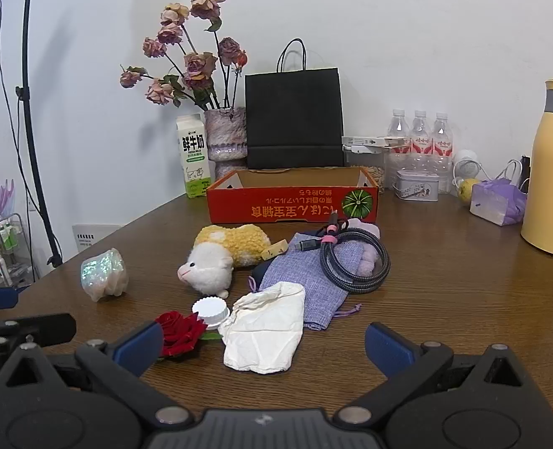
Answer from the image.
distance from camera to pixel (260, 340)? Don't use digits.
Twenty-seven centimetres.
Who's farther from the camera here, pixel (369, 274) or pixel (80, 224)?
Pixel (80, 224).
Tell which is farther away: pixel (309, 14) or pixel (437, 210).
Pixel (309, 14).
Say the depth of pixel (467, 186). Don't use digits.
Sixty-four centimetres.
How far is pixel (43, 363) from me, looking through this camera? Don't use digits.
Six centimetres.
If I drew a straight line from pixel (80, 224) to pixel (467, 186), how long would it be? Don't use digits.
One hundred fifty-three centimetres.
